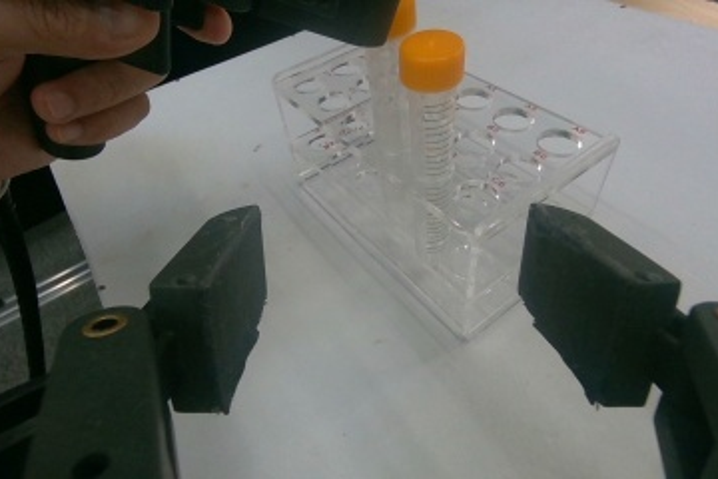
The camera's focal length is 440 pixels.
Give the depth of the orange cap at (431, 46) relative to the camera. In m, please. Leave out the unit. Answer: 0.135
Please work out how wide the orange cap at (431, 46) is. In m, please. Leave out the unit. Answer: 0.019
